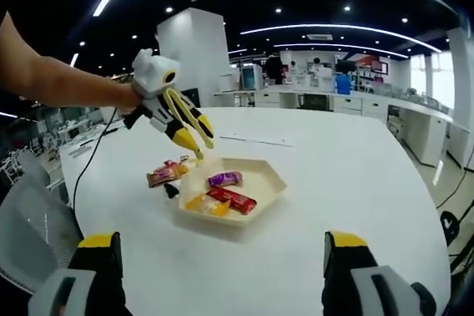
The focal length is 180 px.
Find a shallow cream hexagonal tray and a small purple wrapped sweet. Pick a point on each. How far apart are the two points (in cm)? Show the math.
Shallow cream hexagonal tray: at (265, 191), depth ≈ 34.4 cm
Small purple wrapped sweet: at (222, 178), depth ≈ 37.2 cm
Offset across the image ≈ 9.1 cm
Depth offset = 37.2 - 34.4 = 2.8 cm
Total distance = sqrt(offset across the image^2 + depth offset^2) = sqrt(9.1^2 + 2.8^2) = 9.5 cm
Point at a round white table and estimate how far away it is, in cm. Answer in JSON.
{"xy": [326, 196], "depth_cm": 30.0}
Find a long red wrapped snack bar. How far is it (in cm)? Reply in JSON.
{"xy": [231, 199], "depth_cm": 31.3}
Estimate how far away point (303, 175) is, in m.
0.382
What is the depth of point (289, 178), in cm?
37.9
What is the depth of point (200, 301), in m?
0.159
